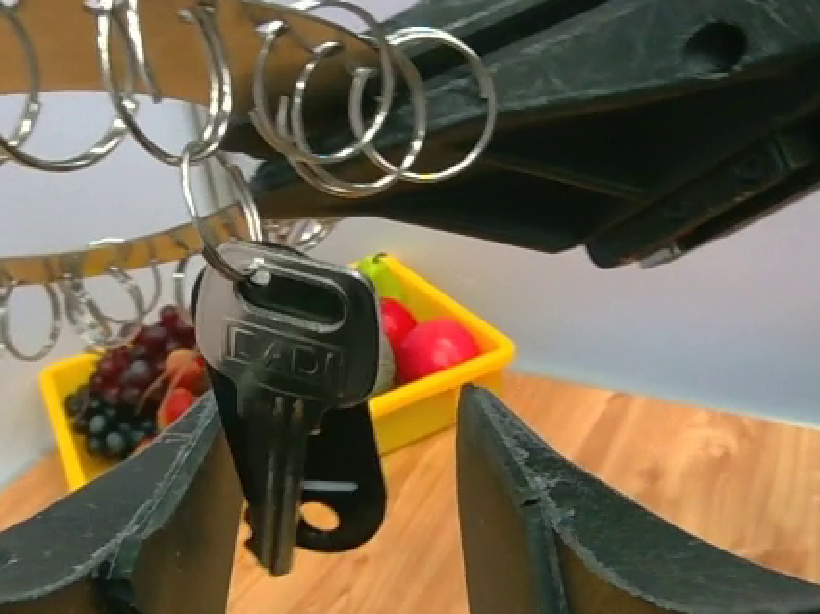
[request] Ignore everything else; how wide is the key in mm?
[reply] 21 mm
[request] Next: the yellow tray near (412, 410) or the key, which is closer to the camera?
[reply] the key
